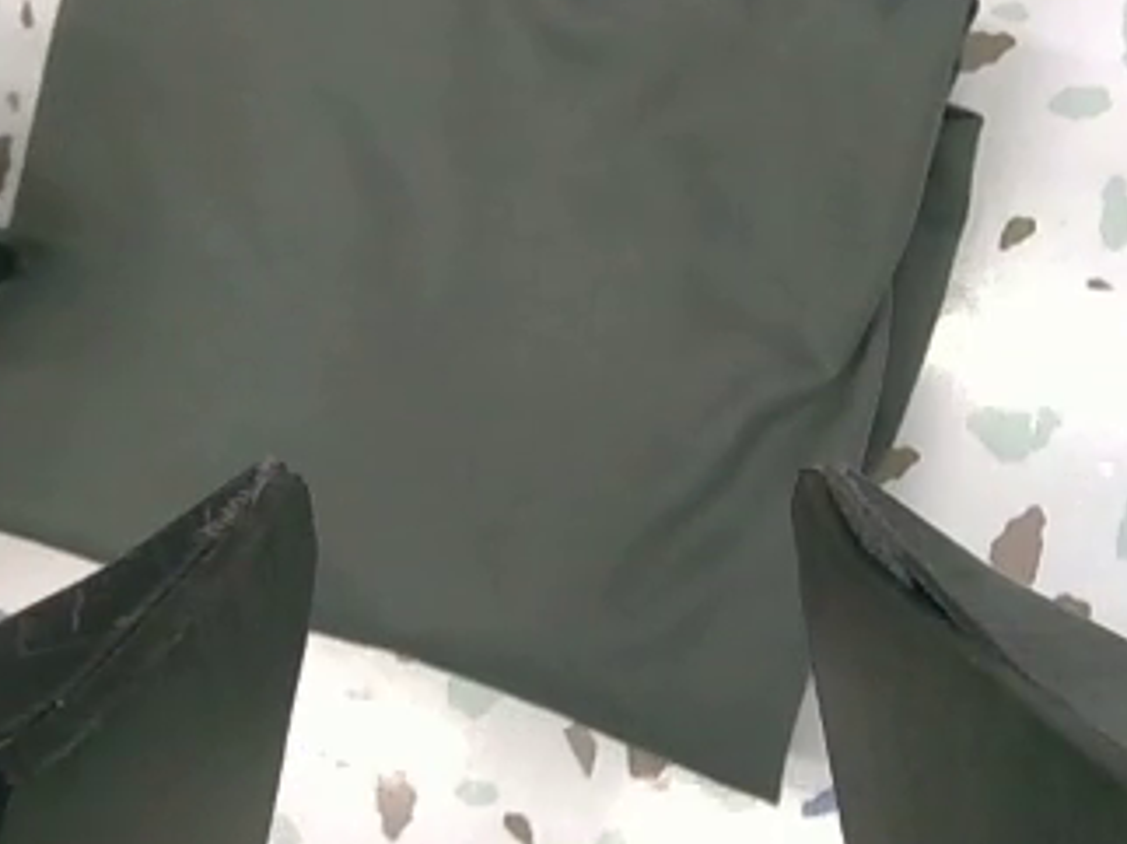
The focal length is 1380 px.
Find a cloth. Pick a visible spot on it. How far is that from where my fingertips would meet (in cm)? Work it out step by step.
Where the fingertips would meet: pixel (546, 495), depth ≈ 14.9 cm
Cloth: pixel (488, 204), depth ≈ 36.9 cm
Ahead = object depth - fingertip depth = 36.9 - 14.9 = 22.0 cm
Right of the fingertips ≈ -1.8 cm
Down from the fingertips ≈ -5.1 cm
Total distance = √(ahead² + right² + down²) = √(22.0² + (-1.8)² + (-5.1)²) = 22.7 cm
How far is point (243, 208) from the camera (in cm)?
38.6
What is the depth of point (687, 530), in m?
0.349
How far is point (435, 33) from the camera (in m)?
0.380
